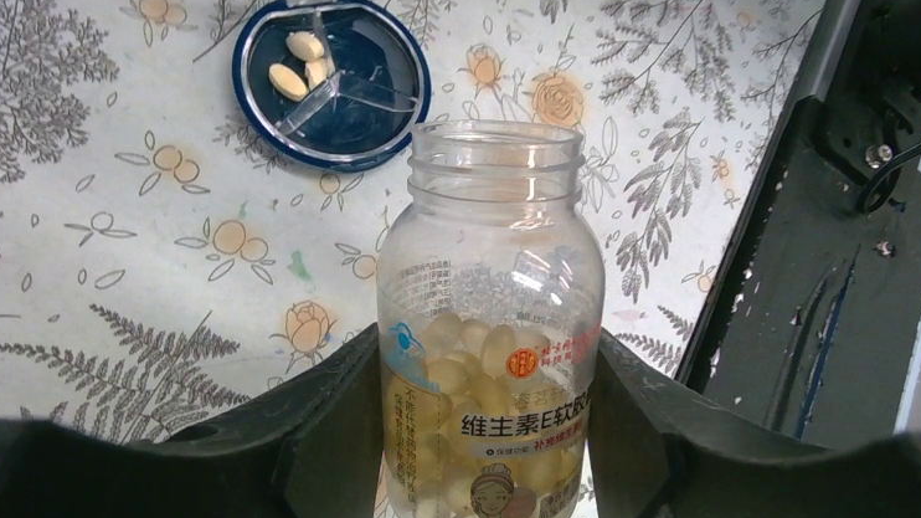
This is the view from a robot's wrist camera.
Q1. Does the blue dish measure less than 58 millimeters from side to side?
A1. no

Q2. Please estimate how far the bottle at (489, 262) lies from the blue dish at (354, 133). No need to be exact. Answer in a sentence.
A2. The bottle at (489, 262) and the blue dish at (354, 133) are 137 millimeters apart.

Q3. Which is further off, the bottle or the blue dish? Answer in a sentence.
A3. Of the pair the bottle and the blue dish, the one farther out is the blue dish.

